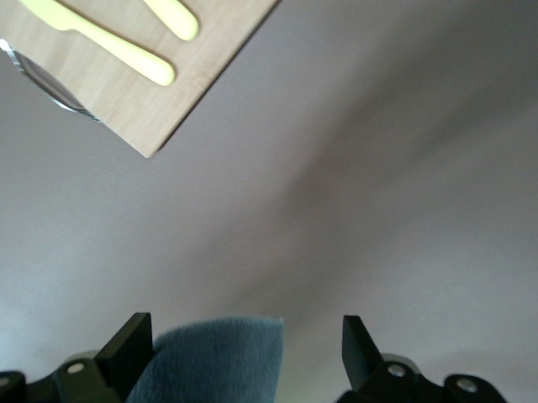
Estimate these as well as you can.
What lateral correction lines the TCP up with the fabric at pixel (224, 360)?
The arm's lateral step to align the jaws with the fabric at pixel (224, 360) is 11 mm left.
